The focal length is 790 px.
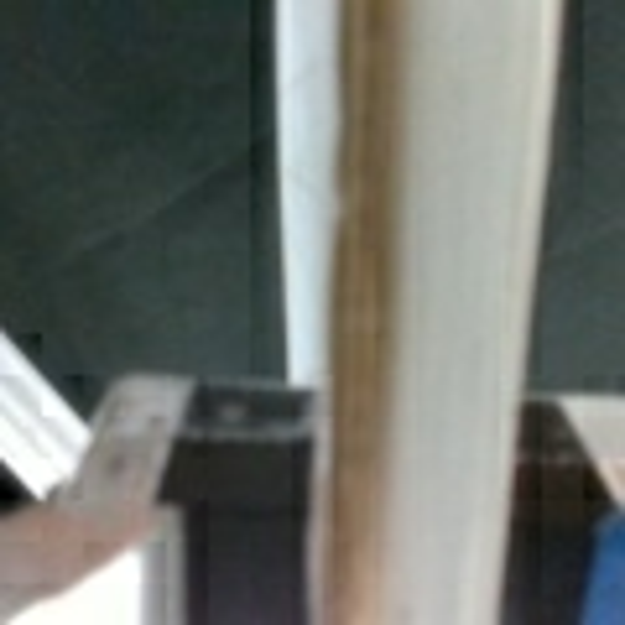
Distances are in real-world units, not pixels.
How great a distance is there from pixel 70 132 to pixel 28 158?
0.047 meters

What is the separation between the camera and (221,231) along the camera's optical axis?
0.651 m

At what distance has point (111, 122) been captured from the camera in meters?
0.620

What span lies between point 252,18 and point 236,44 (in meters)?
0.021

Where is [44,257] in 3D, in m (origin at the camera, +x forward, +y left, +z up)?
(0.696, 0.257, 0.070)

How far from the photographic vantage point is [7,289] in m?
0.719

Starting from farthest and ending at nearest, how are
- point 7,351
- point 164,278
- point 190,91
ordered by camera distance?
1. point 164,278
2. point 190,91
3. point 7,351

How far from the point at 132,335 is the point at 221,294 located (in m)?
0.101

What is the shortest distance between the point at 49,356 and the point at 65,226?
0.458 feet

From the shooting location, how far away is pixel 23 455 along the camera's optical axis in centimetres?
52.0

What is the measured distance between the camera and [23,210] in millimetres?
677

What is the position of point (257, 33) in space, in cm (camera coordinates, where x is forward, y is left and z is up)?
(56.8, 5.7, 21.7)

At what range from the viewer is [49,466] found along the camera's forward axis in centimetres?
52.9

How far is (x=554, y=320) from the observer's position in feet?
2.086

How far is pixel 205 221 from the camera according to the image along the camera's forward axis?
0.649 m

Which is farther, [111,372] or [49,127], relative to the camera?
[111,372]

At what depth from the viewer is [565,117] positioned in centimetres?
55.9

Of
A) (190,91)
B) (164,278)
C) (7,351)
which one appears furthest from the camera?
(164,278)

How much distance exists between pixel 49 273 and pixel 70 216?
0.063 metres

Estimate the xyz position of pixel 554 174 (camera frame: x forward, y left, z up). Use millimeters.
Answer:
(579, -158, 119)

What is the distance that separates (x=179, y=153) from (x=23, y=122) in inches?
5.08

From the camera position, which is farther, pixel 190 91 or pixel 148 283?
pixel 148 283

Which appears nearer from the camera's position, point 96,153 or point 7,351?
point 7,351
